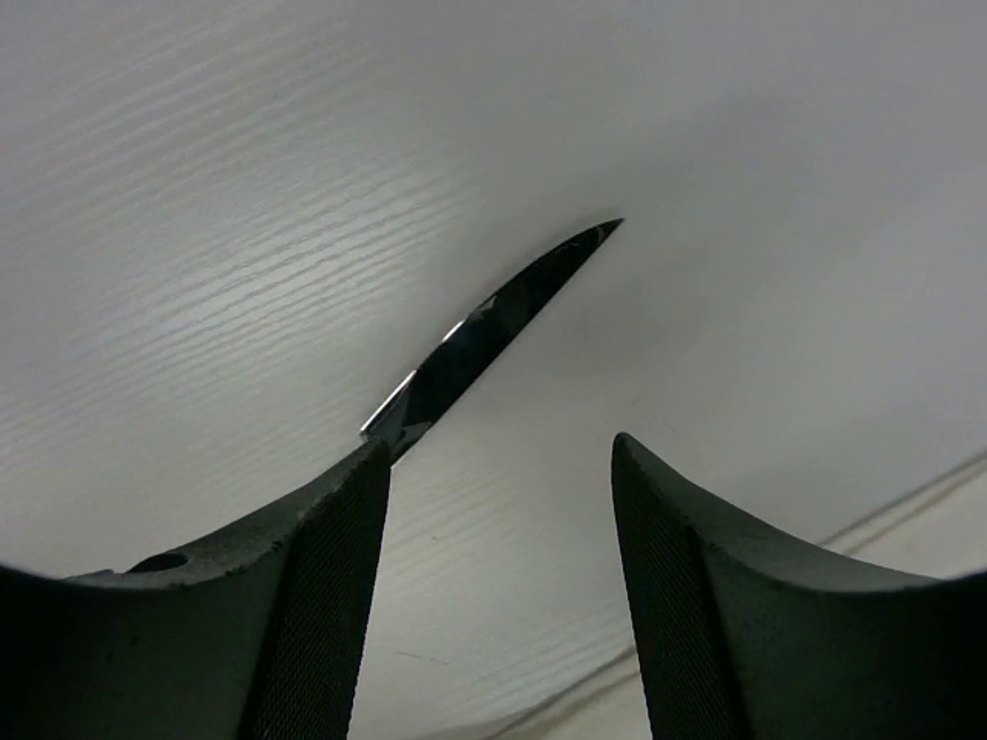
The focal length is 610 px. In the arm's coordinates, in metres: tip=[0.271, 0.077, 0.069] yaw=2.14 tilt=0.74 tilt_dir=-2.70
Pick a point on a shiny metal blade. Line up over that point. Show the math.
Shiny metal blade: at (426, 393)
Spot straight below the gripper: (477, 401)
Gap right in the image ≈ -0.017 m
Gap up in the image ≈ 0.003 m
Image right, in the arm's axes = (cos(yaw), sin(yaw)) = (cos(2.14), sin(2.14)) = (-0.539, 0.842)
Image up, in the arm's axes = (-sin(yaw), cos(yaw)) = (-0.842, -0.539)
Move = gap right * image right + gap up * image up = -0.017 * (-0.539, 0.842) + 0.003 * (-0.842, -0.539) = (0.007, -0.016) m
Goal = tip + move = (0.271, 0.077) + (0.007, -0.016) = (0.278, 0.061) m
Length of the move = sqrt(0.007^2 + (-0.016)^2) = 0.017 m
Already lined up (within 0.02 m)? 0.017 < 0.02, so yes
